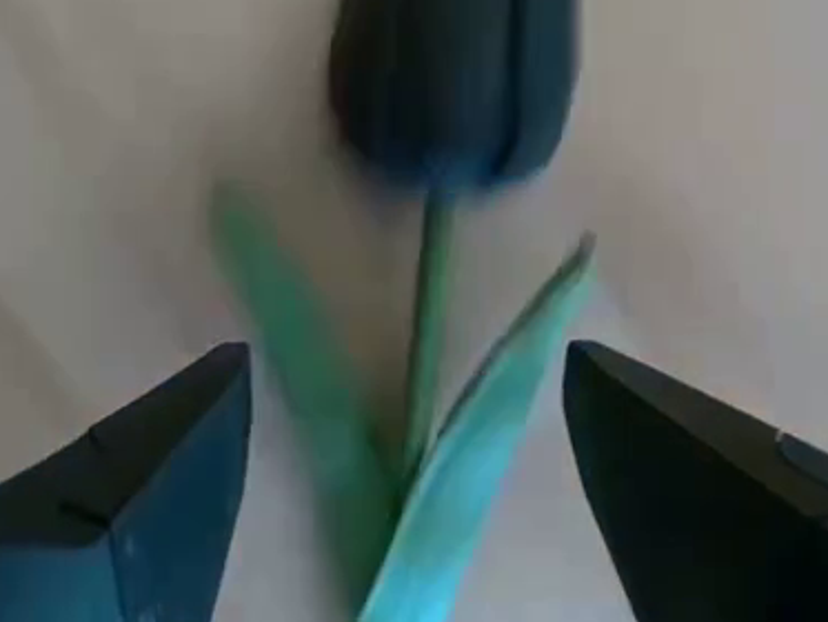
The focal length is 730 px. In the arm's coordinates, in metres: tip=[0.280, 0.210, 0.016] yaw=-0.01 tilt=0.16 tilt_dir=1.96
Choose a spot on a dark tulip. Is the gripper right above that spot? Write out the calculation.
Dark tulip: at (449, 43)
Going straight down, the gripper lands at: (413, 337)
Offset right in the image ≈ 0.004 m
Offset up in the image ≈ 0.049 m
Image right, in the arm's axes = (cos(yaw), sin(yaw)) = (cos(-0.01), sin(-0.01)) = (1.000, -0.010)
Image up, in the arm's axes = (-sin(yaw), cos(yaw)) = (0.010, 1.000)
Move = offset right × image right + offset up × image up = 0.004 × (1.000, -0.010) + 0.049 × (0.010, 1.000) = (0.004, 0.049) m
Goal = tip + move = (0.280, 0.210) + (0.004, 0.049) = (0.284, 0.259) m
Length of the move = √(0.004² + 0.049²) = 0.049 m
Lined up (within 0.02 m)? 0.049 ≥ 0.02, so no
